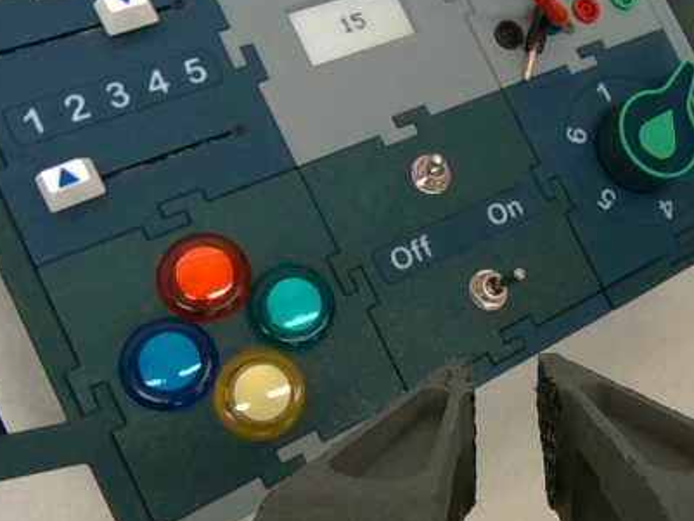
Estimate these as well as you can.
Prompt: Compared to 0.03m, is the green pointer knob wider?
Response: Yes.

